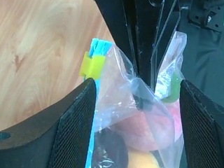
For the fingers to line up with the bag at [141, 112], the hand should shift 0.003 m to the right.
